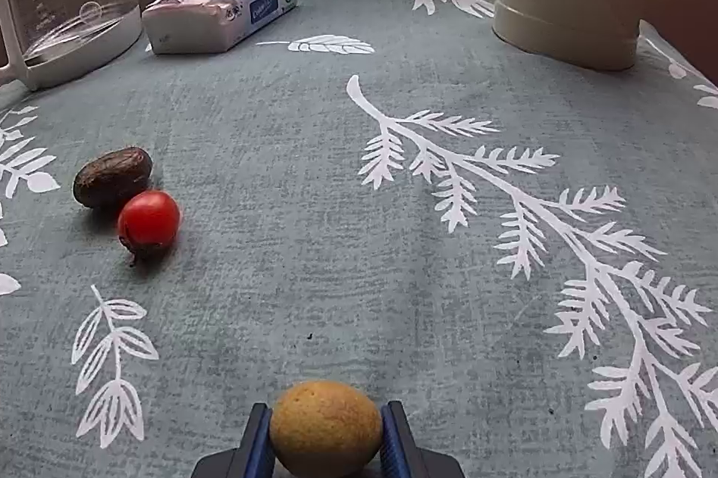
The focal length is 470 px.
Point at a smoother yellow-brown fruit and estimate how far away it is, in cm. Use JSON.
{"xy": [326, 431], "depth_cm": 10.4}
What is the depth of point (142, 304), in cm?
17.2
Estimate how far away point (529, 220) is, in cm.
17.5
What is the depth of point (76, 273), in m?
0.192
